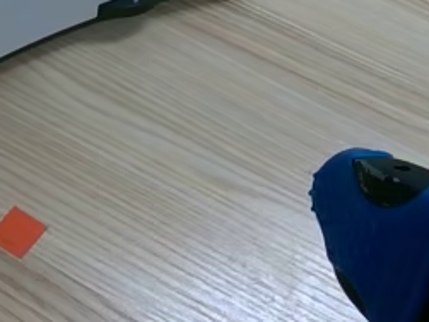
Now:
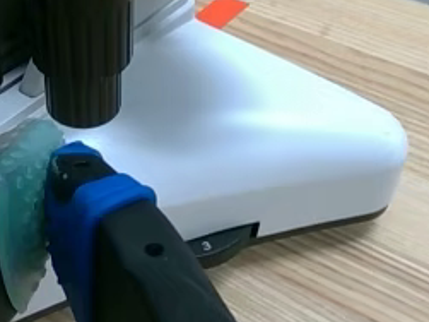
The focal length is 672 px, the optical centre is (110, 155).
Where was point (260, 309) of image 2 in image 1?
[169, 43]
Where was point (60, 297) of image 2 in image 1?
[40, 35]
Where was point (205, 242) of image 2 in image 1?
out of view
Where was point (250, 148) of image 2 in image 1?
out of view
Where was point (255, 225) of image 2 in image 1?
out of view
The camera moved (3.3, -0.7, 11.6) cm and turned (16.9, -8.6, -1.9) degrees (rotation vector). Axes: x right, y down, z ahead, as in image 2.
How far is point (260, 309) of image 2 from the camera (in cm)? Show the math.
Match in image 1: (169, 43)
Lens distortion: small
Without the rotation = (169, 43) rotated by (-16.9, 8.6, 1.9) degrees = (273, 247)
Parallax in y = 247 - 309 = -62 px
Pixels from centre = 247 - 155 = 92 px
Depth = (focal length * move down - pixels from centre * move ahead) / parallax = (672 * (-0.7) - 92 * 11.6) / (-62) = (-470.4 - 1067.2) / (-62) = -1537.6 / (-62) = 24.8 cm
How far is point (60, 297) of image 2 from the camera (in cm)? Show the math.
Match in image 1: (40, 35)
Lens distortion: small
Without the rotation = (40, 35) rotated by (-16.9, 8.6, 1.9) degrees = (143, 235)
Parallax in x = 143 - 60 = 83 px
Pixels from centre = 143 - 110 = 33 px
Depth = (focal length * move right - pixels from centre * move ahead) / parallax = (672 * 3.3 - 33 * 11.6) / 83 = (2217.6 - 382.8) / 83 = 1834.8 / 83 = 22.1 cm
